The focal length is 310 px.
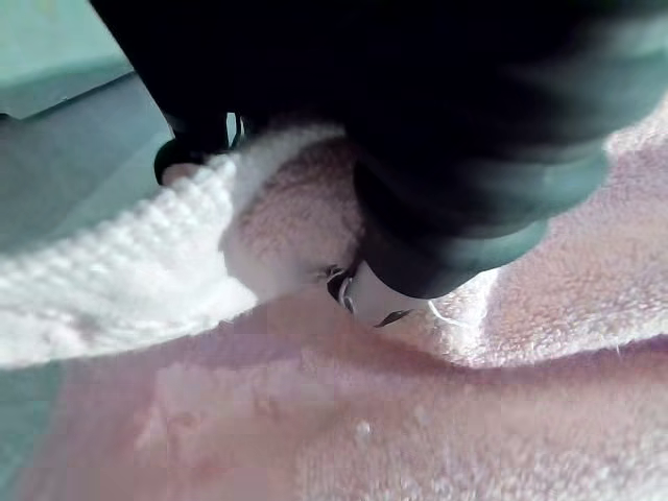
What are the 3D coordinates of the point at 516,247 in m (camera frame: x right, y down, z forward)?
(0.039, -0.003, 0.071)

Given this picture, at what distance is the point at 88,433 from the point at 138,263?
0.468 feet

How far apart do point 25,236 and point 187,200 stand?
0.132 metres

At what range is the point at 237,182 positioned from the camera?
0.091 m

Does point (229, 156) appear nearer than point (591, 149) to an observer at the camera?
No

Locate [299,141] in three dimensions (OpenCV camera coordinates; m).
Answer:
(-0.012, -0.032, 0.085)

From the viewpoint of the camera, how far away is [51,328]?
0.110 meters

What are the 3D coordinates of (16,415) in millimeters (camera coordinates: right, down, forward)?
(-189, 90, 179)

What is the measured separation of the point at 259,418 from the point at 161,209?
0.370 feet

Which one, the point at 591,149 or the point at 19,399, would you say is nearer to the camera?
the point at 591,149

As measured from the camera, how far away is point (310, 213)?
0.097 meters

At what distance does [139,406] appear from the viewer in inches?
6.65

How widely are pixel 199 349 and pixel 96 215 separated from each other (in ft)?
0.264

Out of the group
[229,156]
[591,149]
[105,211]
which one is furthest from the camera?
[105,211]

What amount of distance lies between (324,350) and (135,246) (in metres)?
0.092

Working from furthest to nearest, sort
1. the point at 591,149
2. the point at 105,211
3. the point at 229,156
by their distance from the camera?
the point at 105,211, the point at 229,156, the point at 591,149

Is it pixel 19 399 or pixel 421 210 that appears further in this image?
pixel 19 399

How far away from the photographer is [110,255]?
0.099 meters

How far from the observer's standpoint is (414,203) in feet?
0.208

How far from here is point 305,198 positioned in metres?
0.095

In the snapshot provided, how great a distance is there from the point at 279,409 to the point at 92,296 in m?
0.093

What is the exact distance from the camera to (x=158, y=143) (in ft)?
0.459

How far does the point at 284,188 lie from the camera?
95mm
